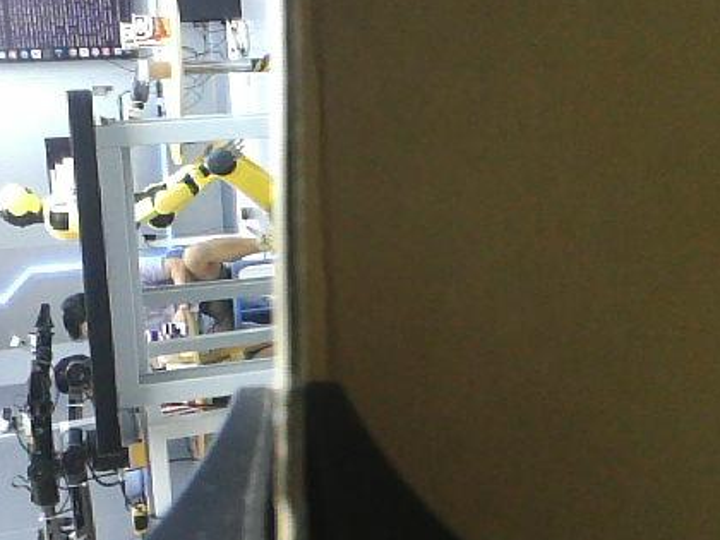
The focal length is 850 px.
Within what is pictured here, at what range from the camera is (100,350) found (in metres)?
1.51

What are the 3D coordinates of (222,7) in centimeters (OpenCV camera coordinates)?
(-62.2, -119.0, 374.8)

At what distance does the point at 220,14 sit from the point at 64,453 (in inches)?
100.02

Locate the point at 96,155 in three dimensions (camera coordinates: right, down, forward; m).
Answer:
(-0.448, -0.196, 1.406)

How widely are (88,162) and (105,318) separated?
28.5 cm

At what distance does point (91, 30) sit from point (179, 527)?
4.86 m

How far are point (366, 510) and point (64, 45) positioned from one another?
15.994 feet

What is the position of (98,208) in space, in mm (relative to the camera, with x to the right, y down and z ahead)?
(-453, -107, 1436)

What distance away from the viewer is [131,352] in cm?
152.4

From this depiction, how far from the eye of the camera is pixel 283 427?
103mm

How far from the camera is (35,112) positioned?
4.58 metres

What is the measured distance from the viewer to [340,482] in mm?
90

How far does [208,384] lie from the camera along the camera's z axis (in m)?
1.60

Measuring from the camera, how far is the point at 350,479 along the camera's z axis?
9.0cm

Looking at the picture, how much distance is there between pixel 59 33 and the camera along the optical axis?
14.711 feet

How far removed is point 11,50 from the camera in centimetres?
444.4
